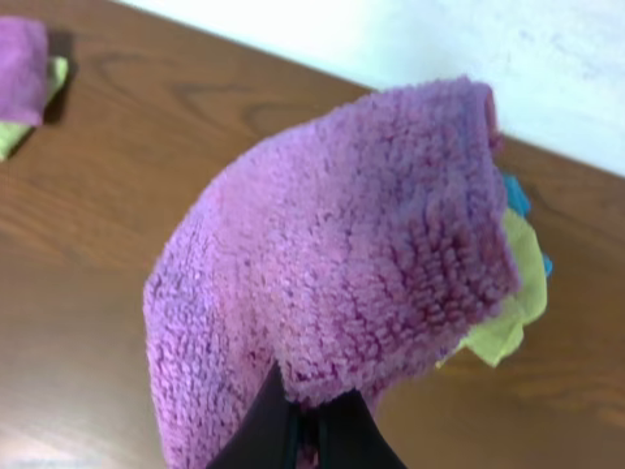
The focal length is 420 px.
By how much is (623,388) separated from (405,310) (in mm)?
611

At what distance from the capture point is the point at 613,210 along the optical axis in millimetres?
613

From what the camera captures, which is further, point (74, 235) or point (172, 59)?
point (172, 59)

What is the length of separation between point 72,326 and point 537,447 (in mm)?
538

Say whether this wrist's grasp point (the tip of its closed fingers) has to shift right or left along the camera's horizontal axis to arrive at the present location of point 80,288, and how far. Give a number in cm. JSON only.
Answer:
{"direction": "left", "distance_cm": 25.2}

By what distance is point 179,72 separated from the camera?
0.558 m

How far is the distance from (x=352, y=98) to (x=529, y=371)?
0.422 m

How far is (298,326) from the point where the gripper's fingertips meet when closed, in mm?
21

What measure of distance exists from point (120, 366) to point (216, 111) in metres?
0.329

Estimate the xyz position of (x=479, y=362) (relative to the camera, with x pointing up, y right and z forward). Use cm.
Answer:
(-15.4, 20.0, 50.8)

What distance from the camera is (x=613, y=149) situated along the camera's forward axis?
0.617 metres

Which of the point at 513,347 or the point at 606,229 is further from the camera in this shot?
the point at 606,229

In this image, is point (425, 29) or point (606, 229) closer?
point (425, 29)

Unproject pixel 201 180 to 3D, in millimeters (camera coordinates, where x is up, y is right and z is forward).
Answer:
(66, -137, 517)

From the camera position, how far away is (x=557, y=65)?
52.7 cm

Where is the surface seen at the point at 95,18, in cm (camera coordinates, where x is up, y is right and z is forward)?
(29.2, -29.3, 56.1)

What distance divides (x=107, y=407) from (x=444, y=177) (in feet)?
1.497

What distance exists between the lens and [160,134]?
20.71 inches

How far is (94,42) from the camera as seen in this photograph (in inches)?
21.66

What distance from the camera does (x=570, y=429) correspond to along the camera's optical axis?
50.3cm

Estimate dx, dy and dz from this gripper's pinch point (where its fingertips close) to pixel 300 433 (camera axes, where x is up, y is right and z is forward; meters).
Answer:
(0.000, 0.000, -0.023)

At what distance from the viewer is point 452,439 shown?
476 millimetres

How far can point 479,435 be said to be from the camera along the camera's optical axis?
48.2cm

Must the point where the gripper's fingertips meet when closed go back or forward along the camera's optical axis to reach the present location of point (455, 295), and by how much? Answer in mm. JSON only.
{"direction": "back", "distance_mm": 18}

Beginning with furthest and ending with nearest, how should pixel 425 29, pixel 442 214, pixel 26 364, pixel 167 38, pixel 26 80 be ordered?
pixel 167 38 > pixel 425 29 > pixel 26 80 > pixel 26 364 > pixel 442 214

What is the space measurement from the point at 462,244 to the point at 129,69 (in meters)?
0.583

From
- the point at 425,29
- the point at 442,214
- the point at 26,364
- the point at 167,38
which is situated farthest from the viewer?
the point at 167,38
